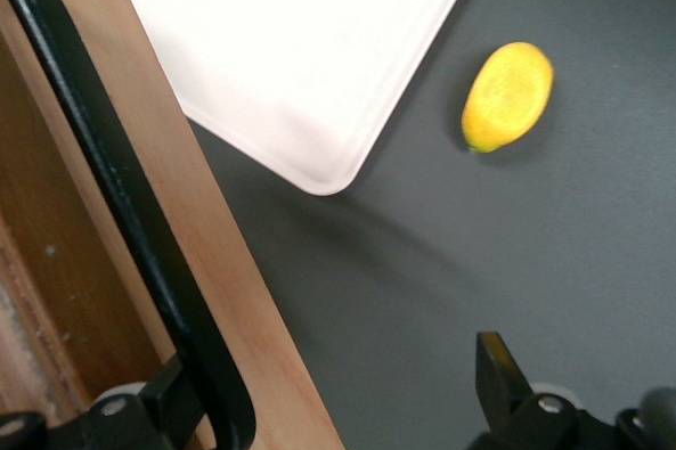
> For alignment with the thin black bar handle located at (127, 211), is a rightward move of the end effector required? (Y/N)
N
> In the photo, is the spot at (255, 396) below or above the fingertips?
below
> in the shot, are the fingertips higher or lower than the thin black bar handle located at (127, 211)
lower
